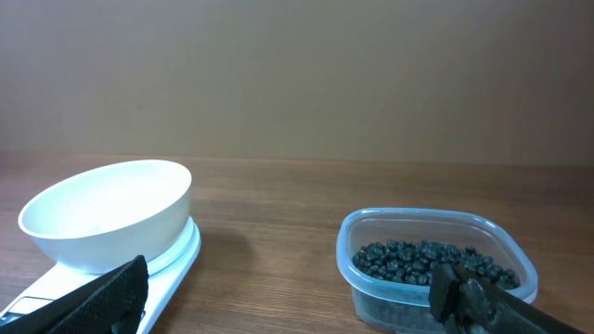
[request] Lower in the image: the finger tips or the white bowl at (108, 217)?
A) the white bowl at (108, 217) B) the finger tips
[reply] B)
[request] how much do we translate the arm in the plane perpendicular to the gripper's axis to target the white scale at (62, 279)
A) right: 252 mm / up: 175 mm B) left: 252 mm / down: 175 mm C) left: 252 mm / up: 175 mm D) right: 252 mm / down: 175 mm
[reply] B)
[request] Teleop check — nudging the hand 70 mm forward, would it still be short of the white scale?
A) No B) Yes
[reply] B)
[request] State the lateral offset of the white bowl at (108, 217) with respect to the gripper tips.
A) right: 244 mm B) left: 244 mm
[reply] B)
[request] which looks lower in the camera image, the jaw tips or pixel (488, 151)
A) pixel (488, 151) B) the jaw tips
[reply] B)
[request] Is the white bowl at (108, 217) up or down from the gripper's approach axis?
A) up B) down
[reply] B)
